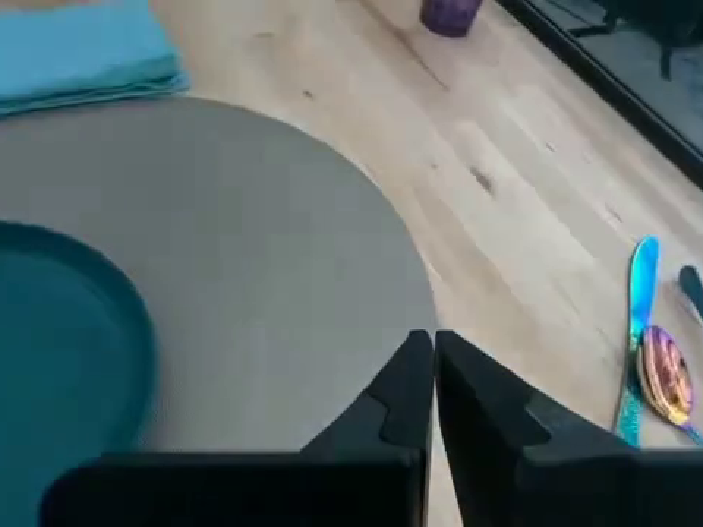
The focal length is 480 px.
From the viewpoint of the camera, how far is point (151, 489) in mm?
36

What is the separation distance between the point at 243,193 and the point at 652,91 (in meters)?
2.492

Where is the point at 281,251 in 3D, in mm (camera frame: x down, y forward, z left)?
(-9, 333, 47)

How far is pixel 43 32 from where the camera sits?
411 mm

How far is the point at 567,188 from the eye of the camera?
16.60 inches

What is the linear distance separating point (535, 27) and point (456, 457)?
2.077ft

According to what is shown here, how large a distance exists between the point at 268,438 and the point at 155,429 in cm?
5.9

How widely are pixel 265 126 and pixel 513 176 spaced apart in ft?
0.722

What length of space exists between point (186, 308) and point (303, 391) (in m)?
0.089

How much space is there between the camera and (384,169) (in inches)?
15.65

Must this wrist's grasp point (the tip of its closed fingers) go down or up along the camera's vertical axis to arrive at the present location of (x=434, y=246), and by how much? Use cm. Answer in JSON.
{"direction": "up", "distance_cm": 3.2}

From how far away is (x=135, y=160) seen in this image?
0.361m

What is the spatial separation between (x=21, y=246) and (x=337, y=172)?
0.215 meters

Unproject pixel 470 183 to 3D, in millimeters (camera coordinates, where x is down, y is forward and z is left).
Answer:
(-69, 405, -103)

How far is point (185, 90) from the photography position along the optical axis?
0.416 metres

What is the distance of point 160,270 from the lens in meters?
0.311

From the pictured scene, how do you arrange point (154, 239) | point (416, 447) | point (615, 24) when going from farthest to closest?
point (615, 24)
point (154, 239)
point (416, 447)

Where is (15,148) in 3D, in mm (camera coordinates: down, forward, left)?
(-81, 350, 235)

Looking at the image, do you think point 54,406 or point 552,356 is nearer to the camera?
point 54,406

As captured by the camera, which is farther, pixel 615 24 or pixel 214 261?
pixel 615 24

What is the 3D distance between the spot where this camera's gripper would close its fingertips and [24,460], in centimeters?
22.2

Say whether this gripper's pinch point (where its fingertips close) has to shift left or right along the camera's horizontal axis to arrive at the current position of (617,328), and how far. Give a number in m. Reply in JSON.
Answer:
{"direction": "right", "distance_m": 0.179}

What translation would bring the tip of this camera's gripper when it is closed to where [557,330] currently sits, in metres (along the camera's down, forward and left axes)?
(0.028, 0.223, -0.129)

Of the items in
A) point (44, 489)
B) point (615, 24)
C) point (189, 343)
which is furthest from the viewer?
point (615, 24)

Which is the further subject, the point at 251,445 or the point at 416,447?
the point at 251,445

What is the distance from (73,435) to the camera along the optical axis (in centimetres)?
23.9

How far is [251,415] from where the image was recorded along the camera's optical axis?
267 mm
